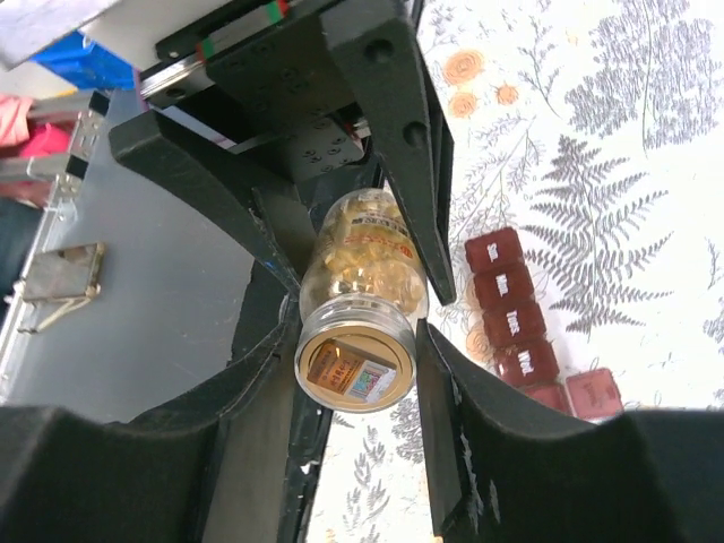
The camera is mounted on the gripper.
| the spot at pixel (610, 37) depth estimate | 14.0 inches |
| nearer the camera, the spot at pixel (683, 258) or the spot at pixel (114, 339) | The spot at pixel (683, 258) |
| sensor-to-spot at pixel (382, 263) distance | 6.5 inches |
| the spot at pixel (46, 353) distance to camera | 23.5 inches |
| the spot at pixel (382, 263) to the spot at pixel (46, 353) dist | 24.5 inches |
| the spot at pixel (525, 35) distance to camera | 15.4 inches |
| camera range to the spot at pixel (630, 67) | 13.5 inches |
